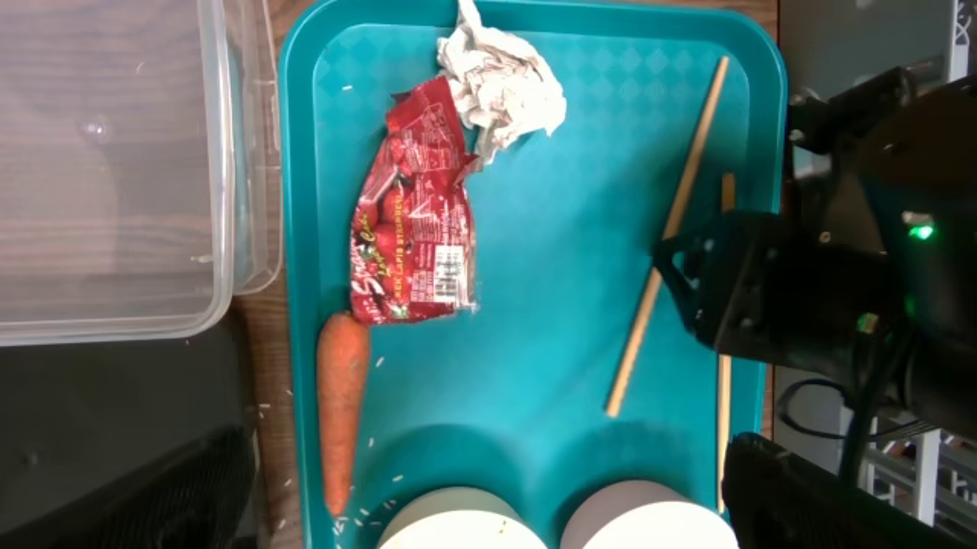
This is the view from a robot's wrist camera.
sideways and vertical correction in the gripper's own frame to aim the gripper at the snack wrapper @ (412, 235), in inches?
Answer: Left by 1.7 inches, then down by 1.2 inches
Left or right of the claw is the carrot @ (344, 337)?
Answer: Left
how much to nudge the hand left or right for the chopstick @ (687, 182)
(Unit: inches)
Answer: Right by 5.0 inches
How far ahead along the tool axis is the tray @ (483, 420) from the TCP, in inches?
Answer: About 7.0 inches
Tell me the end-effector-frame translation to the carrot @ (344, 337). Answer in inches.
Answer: Left by 3.2 inches, then down by 3.2 inches, then forward by 6.4 inches
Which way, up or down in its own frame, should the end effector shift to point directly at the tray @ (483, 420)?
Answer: Down
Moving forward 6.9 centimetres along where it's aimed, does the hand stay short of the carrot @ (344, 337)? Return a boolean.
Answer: True
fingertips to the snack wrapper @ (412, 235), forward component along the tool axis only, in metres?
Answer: About 0.191 metres
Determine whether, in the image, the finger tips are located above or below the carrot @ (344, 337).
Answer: Below
